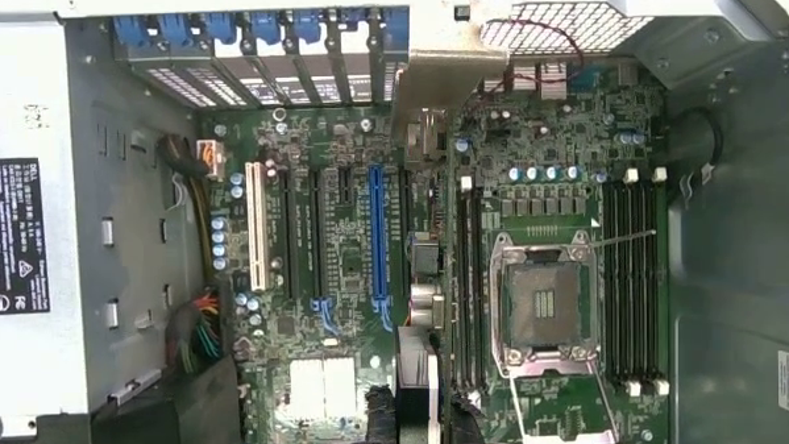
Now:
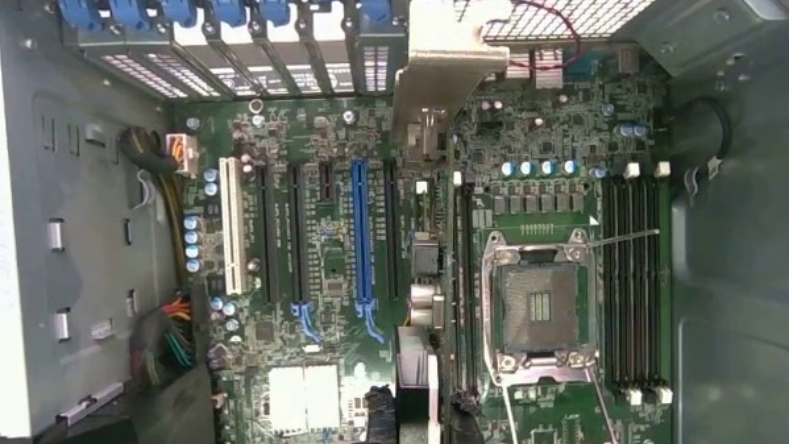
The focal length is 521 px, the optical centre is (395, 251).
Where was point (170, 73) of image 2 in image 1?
[205, 84]
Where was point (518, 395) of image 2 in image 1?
[524, 387]
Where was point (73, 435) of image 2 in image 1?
[122, 414]
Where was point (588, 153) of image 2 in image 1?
[589, 159]
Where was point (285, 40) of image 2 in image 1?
[312, 53]
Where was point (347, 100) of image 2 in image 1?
[364, 109]
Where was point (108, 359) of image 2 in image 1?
[148, 347]
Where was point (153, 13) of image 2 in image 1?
[196, 32]
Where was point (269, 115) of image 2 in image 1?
[291, 123]
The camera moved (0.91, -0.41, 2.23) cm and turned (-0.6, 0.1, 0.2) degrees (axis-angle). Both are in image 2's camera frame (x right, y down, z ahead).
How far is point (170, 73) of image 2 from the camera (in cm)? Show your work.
Same point in image 1: (205, 84)
Lens distortion: small
Without the rotation = (205, 84) rotated by (0.6, -0.1, -0.2) degrees = (203, 79)
Disparity in x = 203 - 170 = 33 px
Pixels from centre = 203 - 395 = -192 px
Depth = (focal length · move right - pixels from centre · move ahead) / disparity = (521 · 0.91 - (-192) · 2.23) / 33 = (474.11 - (-428.16)) / 33 = 902.27 / 33 = 27.3 cm
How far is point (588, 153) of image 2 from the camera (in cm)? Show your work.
Same point in image 1: (589, 159)
Lens distortion: small
Without the rotation = (589, 159) rotated by (0.6, -0.1, -0.2) degrees = (588, 153)
Disparity in x = 588 - 588 = 0 px, too small to triangulate
Depth ≈ 34.0 cm
